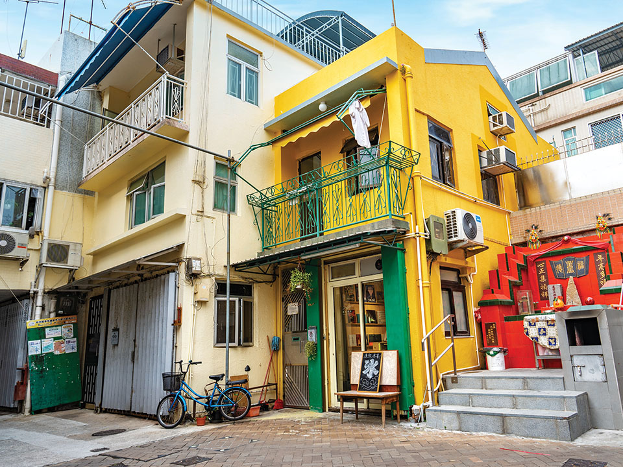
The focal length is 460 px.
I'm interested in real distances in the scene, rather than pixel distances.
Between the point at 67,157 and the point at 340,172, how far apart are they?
8542 millimetres

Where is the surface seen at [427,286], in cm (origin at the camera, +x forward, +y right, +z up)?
(828, 210, -96)

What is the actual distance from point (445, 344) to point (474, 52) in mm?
7684

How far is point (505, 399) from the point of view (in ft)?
22.8

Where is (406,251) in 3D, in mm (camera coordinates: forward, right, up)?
(8352, 1734, -326)

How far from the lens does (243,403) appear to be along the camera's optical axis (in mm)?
9055

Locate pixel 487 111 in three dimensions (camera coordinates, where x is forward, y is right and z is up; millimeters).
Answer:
(12211, 4683, 3263)

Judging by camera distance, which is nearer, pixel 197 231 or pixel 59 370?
pixel 197 231

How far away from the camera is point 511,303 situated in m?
9.40

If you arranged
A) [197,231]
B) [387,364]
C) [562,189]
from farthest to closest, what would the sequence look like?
1. [562,189]
2. [197,231]
3. [387,364]

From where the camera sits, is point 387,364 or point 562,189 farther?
point 562,189

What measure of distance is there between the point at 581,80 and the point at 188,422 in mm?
22523

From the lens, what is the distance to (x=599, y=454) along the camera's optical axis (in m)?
5.21

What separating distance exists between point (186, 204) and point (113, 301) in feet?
12.6

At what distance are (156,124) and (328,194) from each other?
4.20 metres

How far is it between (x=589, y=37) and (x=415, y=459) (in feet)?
82.7

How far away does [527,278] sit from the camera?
33.0 feet

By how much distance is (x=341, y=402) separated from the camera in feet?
26.6

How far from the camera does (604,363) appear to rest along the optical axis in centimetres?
649

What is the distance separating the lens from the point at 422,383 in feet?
25.5

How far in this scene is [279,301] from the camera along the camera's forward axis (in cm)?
1066

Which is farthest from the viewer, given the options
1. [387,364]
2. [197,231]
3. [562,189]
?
[562,189]

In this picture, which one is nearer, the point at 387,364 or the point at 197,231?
the point at 387,364
